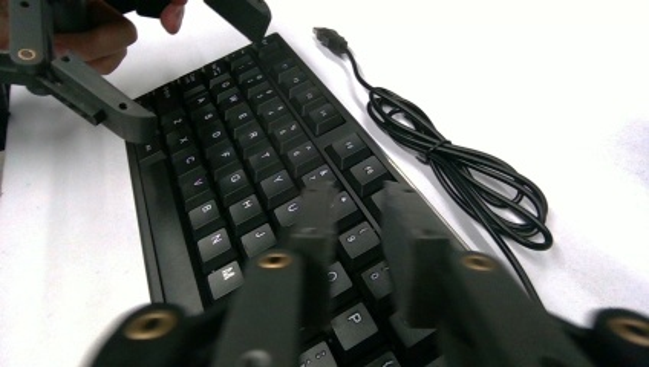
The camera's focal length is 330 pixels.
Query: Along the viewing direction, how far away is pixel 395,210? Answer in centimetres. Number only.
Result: 8.8
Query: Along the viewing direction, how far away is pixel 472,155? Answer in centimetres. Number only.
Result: 16.8
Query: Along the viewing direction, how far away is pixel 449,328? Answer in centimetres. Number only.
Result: 6.8
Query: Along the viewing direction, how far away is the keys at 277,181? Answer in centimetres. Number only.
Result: 16.6
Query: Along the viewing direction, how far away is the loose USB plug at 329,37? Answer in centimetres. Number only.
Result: 25.2
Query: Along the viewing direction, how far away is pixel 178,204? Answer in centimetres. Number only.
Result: 17.4
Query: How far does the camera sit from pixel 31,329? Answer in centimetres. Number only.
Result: 16.4
